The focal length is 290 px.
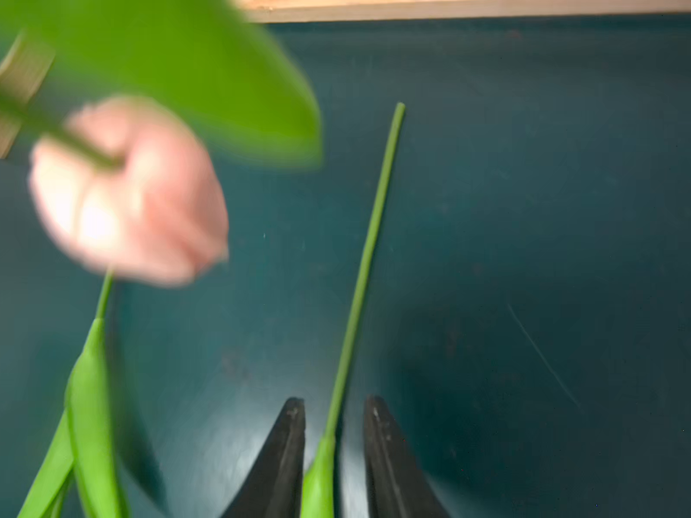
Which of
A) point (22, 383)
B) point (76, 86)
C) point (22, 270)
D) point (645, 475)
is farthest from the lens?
point (76, 86)

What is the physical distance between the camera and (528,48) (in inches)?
6.46

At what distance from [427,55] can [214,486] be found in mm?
251

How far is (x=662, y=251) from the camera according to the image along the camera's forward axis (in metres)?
0.130

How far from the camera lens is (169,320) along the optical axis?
171 millimetres

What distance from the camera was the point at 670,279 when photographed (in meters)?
0.127

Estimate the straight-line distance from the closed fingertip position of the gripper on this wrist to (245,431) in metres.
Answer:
0.076

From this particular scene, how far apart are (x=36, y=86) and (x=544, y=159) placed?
40.4 centimetres

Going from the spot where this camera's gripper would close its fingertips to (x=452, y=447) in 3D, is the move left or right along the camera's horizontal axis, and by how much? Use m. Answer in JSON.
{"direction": "right", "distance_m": 0.050}

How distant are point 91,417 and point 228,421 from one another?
75mm

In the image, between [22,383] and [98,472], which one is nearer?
[98,472]

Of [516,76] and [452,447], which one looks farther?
[516,76]

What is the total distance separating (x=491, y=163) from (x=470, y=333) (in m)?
0.081

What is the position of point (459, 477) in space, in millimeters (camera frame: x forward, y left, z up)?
(125, -47, -84)

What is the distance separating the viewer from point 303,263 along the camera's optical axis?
0.161 m

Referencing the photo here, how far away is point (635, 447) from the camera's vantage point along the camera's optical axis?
117 millimetres

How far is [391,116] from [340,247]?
0.079 m

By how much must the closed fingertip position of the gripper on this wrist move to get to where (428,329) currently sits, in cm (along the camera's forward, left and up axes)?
(4.5, -4.4, 1.8)

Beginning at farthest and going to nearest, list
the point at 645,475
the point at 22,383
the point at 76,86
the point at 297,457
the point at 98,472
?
the point at 76,86, the point at 22,383, the point at 98,472, the point at 645,475, the point at 297,457

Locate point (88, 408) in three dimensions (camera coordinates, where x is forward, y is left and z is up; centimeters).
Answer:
(15.0, 13.9, -7.5)

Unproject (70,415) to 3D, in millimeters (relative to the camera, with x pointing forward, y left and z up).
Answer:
(149, 148, -78)

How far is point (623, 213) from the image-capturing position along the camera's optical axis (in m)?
0.136

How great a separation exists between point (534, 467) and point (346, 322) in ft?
0.300

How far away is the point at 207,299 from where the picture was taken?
0.552 feet

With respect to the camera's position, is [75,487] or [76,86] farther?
[76,86]

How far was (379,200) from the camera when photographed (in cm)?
16.0

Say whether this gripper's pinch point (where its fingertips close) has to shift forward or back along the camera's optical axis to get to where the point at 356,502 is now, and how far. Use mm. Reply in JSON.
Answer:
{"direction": "back", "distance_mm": 35}
